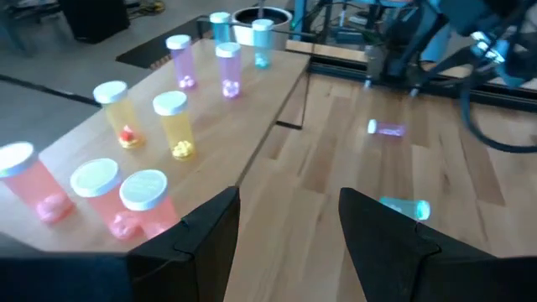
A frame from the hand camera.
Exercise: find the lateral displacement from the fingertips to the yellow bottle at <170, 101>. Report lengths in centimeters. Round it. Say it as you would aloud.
Left nine centimetres.
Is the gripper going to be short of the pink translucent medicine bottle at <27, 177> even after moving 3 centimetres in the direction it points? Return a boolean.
True
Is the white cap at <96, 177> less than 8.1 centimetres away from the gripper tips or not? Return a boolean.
False
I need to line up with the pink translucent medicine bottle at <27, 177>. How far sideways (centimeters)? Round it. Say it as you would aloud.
Left seventeen centimetres.
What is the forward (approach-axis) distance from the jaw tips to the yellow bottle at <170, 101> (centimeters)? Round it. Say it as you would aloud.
Thirteen centimetres.
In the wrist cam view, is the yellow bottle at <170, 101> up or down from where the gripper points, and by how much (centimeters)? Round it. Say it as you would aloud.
Up two centimetres.
